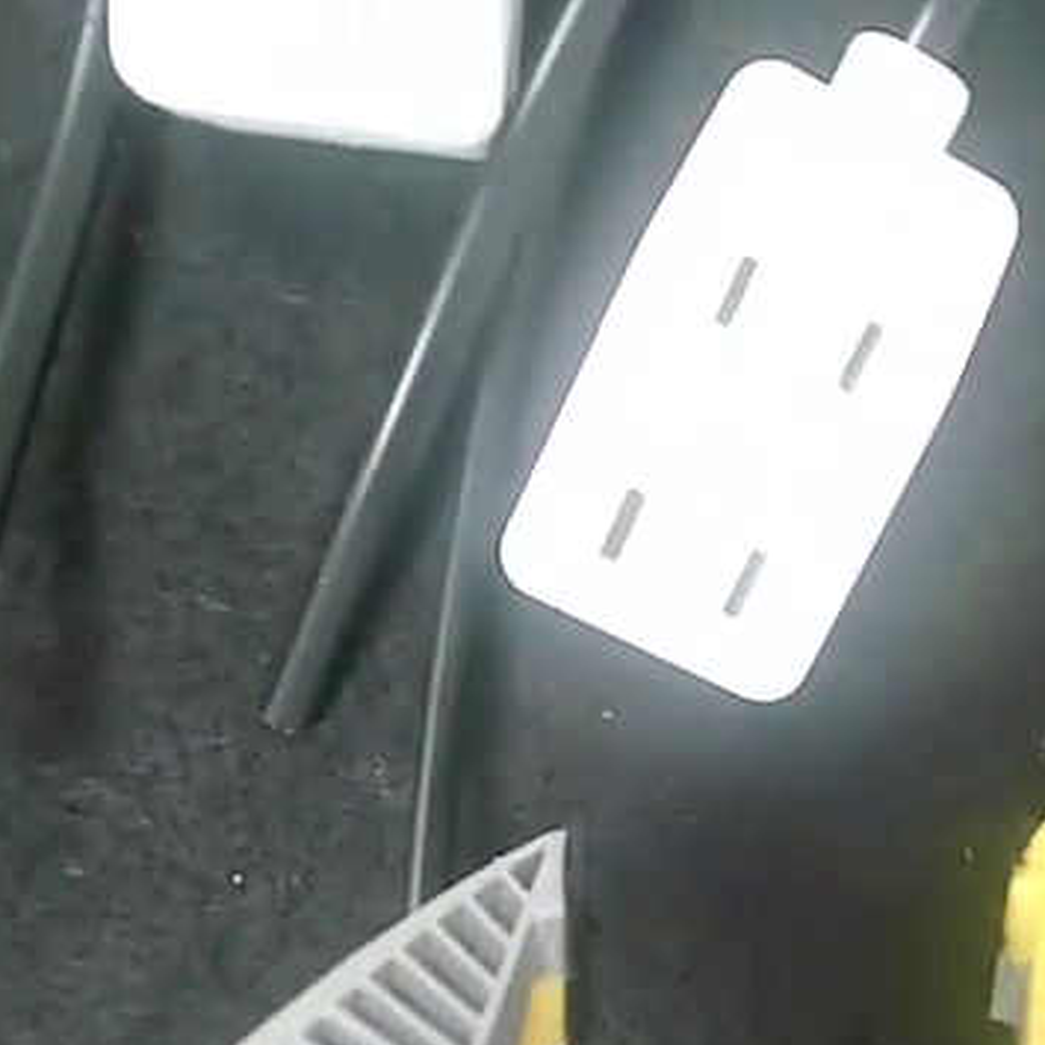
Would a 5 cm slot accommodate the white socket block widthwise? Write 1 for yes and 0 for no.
1
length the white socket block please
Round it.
I make the white socket block about 5 cm.
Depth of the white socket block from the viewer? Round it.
Somewhere near 11 cm.
